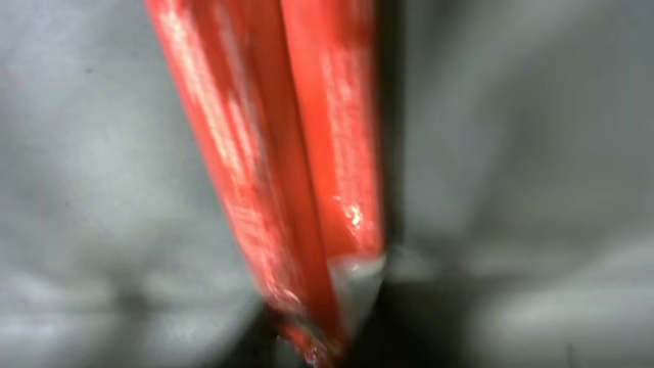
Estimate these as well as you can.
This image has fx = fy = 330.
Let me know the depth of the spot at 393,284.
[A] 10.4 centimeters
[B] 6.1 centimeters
A
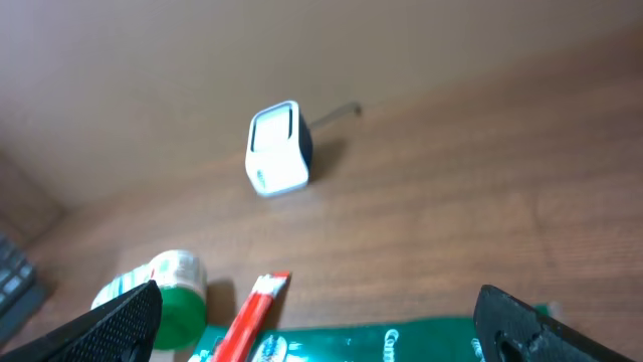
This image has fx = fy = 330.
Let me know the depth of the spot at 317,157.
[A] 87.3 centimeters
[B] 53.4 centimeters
B
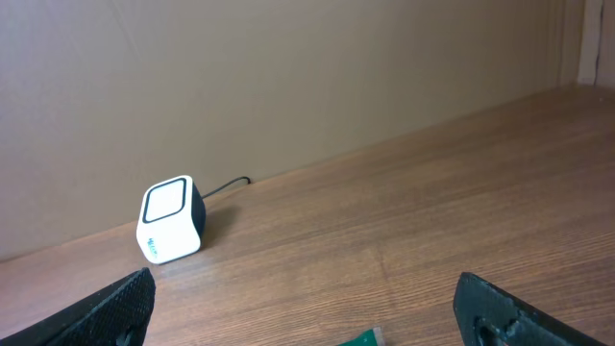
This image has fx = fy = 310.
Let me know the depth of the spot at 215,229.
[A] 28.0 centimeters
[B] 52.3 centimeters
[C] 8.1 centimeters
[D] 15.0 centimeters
B
